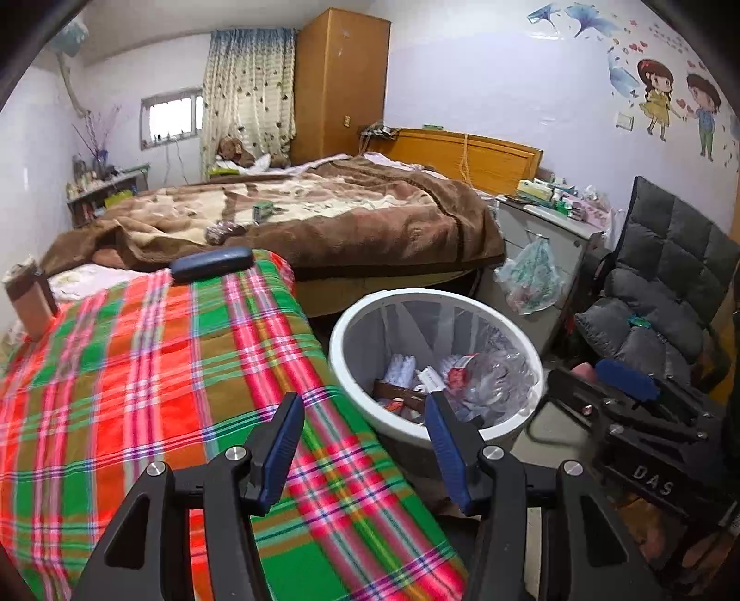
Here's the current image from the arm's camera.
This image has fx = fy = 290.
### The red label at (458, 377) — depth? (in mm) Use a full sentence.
Looking through the camera, the red label at (458, 377) is about 307 mm away.

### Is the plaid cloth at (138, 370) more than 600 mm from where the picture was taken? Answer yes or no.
no

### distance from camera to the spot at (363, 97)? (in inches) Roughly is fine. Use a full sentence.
From where the picture was taken, the spot at (363, 97) is about 68 in away.

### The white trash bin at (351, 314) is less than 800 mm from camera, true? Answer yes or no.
yes

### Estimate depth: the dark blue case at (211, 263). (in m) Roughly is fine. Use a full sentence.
In camera coordinates, the dark blue case at (211, 263) has a depth of 0.40 m.

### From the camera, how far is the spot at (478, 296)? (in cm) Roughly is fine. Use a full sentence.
The spot at (478, 296) appears at a camera distance of 117 cm.

